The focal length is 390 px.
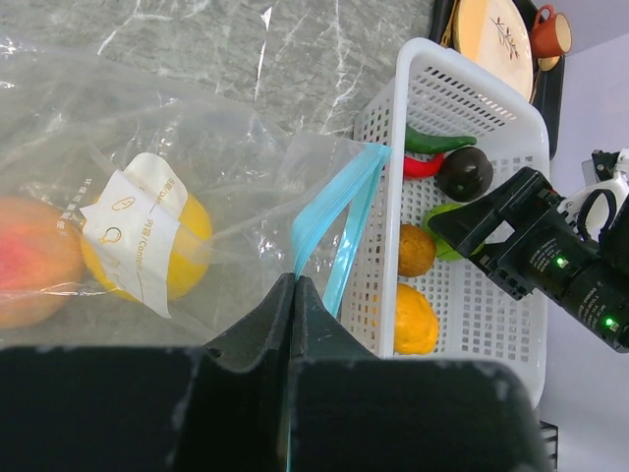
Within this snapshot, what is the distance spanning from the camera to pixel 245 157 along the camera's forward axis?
34.9 centimetres

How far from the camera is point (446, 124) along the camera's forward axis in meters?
0.454

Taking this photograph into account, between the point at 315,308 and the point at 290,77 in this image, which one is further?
the point at 290,77

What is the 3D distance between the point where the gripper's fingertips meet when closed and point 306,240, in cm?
1.8

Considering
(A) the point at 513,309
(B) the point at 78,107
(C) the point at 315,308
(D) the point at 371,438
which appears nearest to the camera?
(D) the point at 371,438

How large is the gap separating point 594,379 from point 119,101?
0.789 m

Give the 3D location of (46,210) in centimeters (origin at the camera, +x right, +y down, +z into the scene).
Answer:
(-18.2, -1.9, 25.9)

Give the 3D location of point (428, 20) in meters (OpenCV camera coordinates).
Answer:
(0.154, -0.291, 0.507)

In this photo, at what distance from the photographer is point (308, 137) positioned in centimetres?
38.8

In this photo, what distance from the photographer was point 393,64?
1.527 feet

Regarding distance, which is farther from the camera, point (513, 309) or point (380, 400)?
point (513, 309)

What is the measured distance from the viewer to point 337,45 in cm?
41.6

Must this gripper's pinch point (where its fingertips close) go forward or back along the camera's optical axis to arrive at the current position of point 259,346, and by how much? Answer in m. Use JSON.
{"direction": "back", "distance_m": 0.069}

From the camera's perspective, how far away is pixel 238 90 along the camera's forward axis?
13.67 inches

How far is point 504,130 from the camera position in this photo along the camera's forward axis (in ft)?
1.530

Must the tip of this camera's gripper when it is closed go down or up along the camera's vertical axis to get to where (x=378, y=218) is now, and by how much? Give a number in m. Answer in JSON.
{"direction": "up", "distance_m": 0.035}

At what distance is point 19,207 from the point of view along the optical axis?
25.0 centimetres

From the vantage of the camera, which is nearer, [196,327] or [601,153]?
[196,327]

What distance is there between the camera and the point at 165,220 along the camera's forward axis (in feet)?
0.832

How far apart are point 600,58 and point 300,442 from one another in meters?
0.943

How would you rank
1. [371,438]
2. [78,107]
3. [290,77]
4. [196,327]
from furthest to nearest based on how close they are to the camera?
[290,77] → [196,327] → [78,107] → [371,438]

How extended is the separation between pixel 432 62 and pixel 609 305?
248mm

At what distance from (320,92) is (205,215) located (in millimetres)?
189

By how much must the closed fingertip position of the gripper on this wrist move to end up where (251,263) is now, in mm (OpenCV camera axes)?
(-49, 4, 194)

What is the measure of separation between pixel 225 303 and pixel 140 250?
4.13 inches

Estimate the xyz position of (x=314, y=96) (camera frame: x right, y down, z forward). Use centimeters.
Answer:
(0.1, -14.6, 39.5)

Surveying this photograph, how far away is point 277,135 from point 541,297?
0.349m
